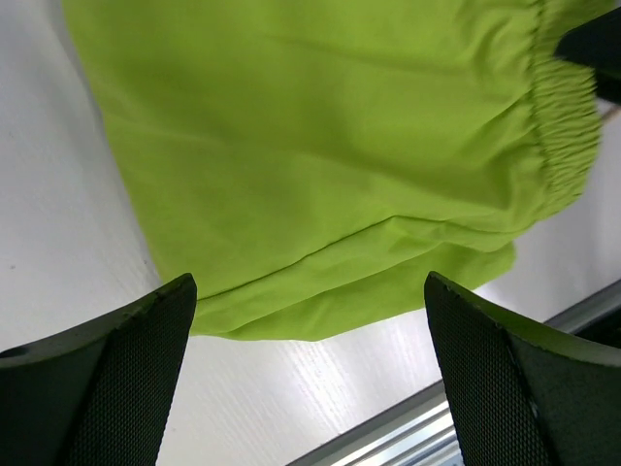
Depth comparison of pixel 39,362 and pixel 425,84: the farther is pixel 425,84.
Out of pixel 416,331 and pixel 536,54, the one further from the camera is pixel 416,331.
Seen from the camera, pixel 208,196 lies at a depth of 20.5 cm.
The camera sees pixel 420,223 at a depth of 23.7 cm.
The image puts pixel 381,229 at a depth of 23.0 cm.
